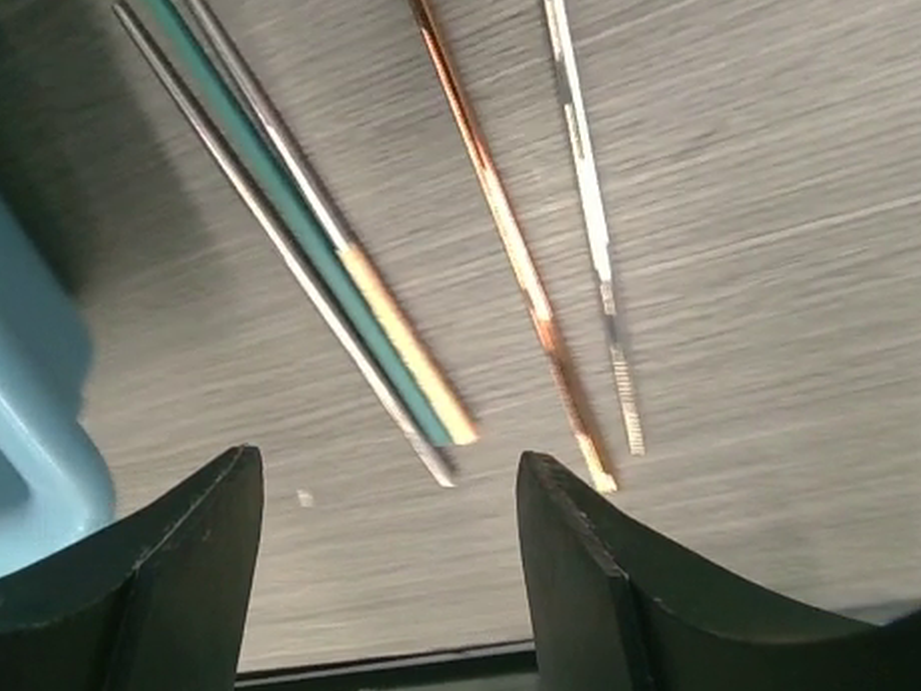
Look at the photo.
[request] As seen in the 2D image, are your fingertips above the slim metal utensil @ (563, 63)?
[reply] no
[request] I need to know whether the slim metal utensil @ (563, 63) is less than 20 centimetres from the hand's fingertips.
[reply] yes
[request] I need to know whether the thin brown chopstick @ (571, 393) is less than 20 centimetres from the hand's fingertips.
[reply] yes
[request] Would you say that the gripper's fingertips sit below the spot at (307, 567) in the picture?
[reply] no
